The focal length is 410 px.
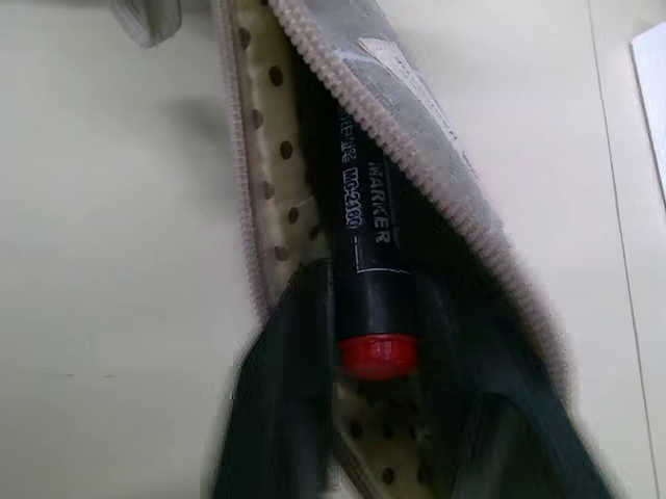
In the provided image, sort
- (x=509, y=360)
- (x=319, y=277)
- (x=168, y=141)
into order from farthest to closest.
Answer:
(x=168, y=141) > (x=319, y=277) > (x=509, y=360)

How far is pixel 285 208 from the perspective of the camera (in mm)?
102

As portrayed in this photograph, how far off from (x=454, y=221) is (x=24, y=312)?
112 millimetres

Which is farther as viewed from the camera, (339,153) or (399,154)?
(339,153)

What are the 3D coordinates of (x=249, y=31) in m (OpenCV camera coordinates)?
(-0.018, -0.050, 0.094)

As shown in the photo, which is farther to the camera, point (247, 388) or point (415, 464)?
point (415, 464)

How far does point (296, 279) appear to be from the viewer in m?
0.087

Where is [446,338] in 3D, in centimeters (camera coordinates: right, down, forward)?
(1.9, 1.4, 6.7)

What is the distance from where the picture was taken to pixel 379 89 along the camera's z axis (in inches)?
3.10

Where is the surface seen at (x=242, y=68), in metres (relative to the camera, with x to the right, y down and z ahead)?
(-0.020, -0.043, 0.096)

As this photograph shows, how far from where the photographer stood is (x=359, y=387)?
92 millimetres

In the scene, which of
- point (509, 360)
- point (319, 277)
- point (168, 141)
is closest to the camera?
point (509, 360)

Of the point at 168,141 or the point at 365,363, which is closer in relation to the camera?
the point at 365,363

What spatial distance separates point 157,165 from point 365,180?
69 millimetres

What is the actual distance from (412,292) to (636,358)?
23.0 cm

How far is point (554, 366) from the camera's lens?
6.5 cm

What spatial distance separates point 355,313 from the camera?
0.085 meters

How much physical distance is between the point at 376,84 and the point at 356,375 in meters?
0.061

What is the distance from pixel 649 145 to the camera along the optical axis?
0.959ft

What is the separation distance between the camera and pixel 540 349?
66mm

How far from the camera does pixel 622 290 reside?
0.818 ft

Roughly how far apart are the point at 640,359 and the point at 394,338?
0.239 m
